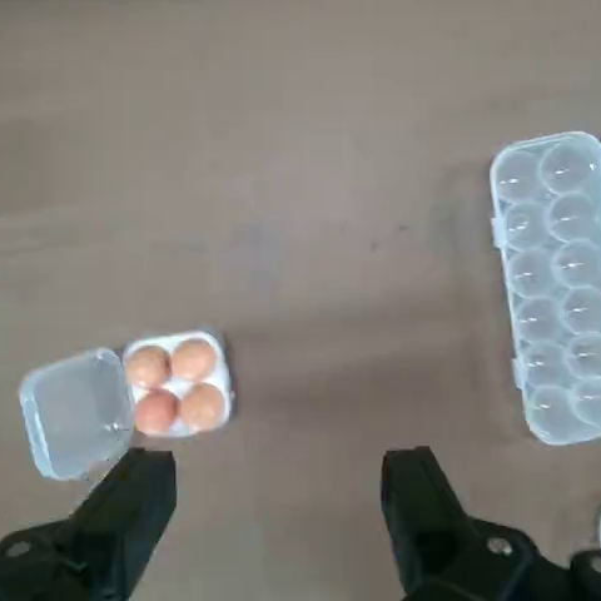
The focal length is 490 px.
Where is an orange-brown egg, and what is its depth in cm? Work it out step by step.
Pixel: (202, 412)
Opposite edges: (193, 428), (213, 386)
Size in the image = sqrt((213 - 193)^2 + (428 - 386)^2) = 47 px
Physical size ≈ 4.6 cm
Depth = focal length * physical size / size in the image = 490 * 4.6 / 47 = 48.0 cm
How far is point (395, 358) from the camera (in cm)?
51.2
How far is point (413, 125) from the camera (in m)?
0.482
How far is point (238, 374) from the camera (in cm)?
51.6
